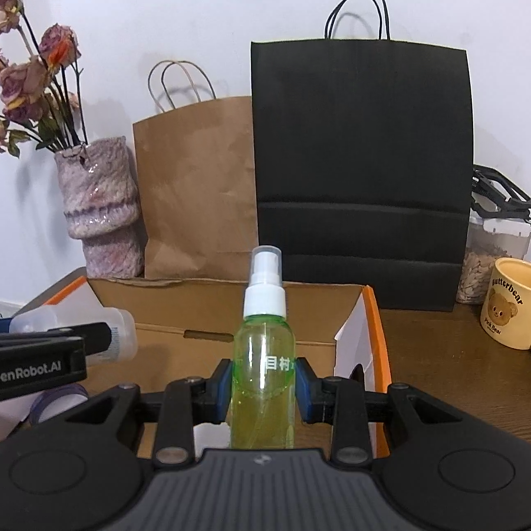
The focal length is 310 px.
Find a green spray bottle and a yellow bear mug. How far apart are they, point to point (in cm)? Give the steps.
Green spray bottle: pixel (263, 367), depth ~ 12.8 cm
Yellow bear mug: pixel (522, 311), depth ~ 24.3 cm
Offset in the image plane ~ 28.1 cm
Depth offset = 24.3 - 12.8 = 11.5 cm
Distance = sqrt(offset in the image plane**2 + depth offset**2) = sqrt(28.1**2 + 11.5**2) = 30.4 cm
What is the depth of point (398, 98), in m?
0.255
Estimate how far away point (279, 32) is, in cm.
32.3
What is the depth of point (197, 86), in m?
0.389
